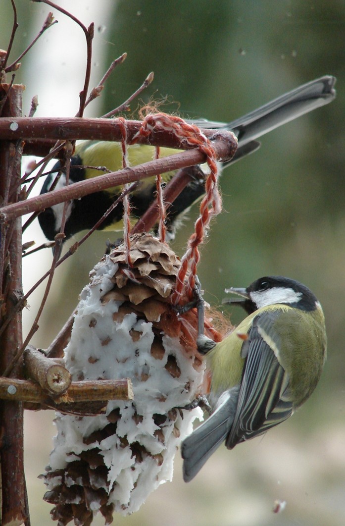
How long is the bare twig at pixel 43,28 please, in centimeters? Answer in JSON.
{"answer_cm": 3.2}
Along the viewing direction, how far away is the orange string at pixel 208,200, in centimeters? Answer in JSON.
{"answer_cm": 36.9}
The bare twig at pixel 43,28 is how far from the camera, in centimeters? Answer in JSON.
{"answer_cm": 36.3}
